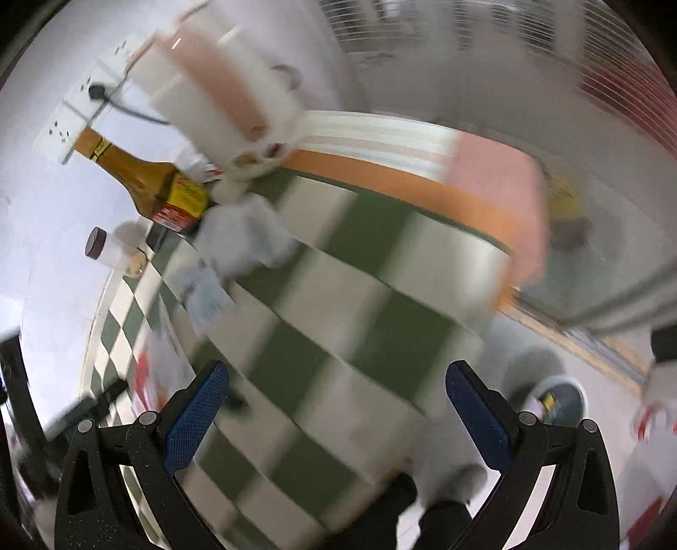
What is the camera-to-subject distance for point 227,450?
22.7cm

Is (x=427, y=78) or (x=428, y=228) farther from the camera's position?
(x=427, y=78)

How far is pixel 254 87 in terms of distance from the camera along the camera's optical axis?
184 millimetres

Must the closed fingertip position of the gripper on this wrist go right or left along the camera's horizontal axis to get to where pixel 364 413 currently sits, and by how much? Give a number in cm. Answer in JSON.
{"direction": "right", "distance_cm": 2.2}

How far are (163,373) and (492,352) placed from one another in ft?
3.152

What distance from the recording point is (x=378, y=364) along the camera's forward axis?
20.1cm

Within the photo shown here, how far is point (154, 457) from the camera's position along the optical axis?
4.6 centimetres

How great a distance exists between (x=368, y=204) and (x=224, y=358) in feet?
0.726

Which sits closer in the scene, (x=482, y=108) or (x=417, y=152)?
(x=417, y=152)

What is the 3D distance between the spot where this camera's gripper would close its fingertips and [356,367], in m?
0.084

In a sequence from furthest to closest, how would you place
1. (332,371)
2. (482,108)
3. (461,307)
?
(482,108) > (332,371) > (461,307)

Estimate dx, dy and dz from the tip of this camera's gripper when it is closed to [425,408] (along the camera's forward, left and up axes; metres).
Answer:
(0.049, -0.068, -0.056)

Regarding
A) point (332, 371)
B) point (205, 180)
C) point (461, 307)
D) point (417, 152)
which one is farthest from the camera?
point (205, 180)

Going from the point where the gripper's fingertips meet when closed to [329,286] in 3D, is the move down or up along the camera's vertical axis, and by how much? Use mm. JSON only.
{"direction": "up", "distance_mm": 38}

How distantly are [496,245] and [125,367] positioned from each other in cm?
56.7

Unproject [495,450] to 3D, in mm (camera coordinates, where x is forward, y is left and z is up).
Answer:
(60, -51, -52)

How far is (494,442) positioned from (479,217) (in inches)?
7.66

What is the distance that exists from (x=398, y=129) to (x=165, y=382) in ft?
1.436

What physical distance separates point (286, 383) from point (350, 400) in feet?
0.206

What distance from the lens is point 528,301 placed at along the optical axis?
29.68 inches

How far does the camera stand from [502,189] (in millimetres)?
198

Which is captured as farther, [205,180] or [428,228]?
[205,180]

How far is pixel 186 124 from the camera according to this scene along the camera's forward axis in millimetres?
220

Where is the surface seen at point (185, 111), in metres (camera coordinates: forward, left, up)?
(0.196, 0.160, 0.190)

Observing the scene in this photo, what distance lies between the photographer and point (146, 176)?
0.246m

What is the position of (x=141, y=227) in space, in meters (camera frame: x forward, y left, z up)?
(0.409, 0.393, 0.123)

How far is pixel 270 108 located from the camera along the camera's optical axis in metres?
0.227
